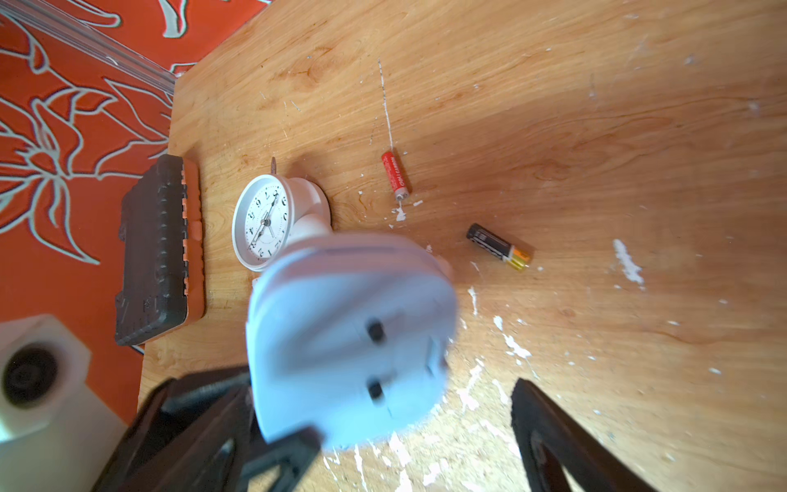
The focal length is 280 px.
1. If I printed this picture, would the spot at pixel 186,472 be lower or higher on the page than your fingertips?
The spot at pixel 186,472 is lower in the picture.
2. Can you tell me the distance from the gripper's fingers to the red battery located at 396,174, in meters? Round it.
Estimated at 0.20 meters.
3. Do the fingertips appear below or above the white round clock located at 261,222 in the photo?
In the photo, the fingertips are below the white round clock located at 261,222.
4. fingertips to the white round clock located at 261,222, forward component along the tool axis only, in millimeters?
224 millimeters ahead.
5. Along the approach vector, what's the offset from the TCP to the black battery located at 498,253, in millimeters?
I'd say 121 millimeters.
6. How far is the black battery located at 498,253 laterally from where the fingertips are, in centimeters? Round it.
8 centimeters right, roughly.
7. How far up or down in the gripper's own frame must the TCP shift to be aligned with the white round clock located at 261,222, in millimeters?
The up/down offset of the white round clock located at 261,222 from the tool axis, in the tool frame, is 34 millimeters down.
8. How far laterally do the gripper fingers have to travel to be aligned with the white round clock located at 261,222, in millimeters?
142 millimeters left to line up with the white round clock located at 261,222.
